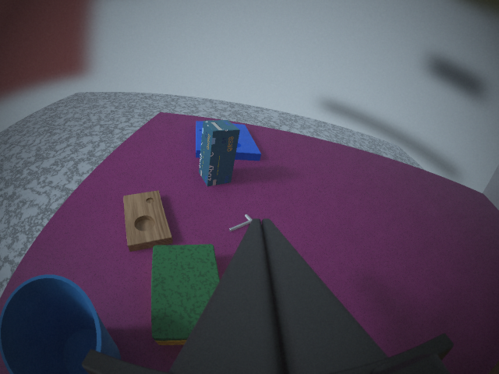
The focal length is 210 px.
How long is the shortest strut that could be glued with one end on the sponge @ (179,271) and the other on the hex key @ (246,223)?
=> 5 cm
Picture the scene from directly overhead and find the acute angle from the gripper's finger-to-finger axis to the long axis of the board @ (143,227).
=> 61°
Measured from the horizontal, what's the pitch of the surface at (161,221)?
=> 0°
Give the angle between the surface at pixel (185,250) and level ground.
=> 0°
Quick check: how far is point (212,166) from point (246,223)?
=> 10 cm
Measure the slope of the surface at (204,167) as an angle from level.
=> 90°
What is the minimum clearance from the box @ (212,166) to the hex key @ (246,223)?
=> 8 cm
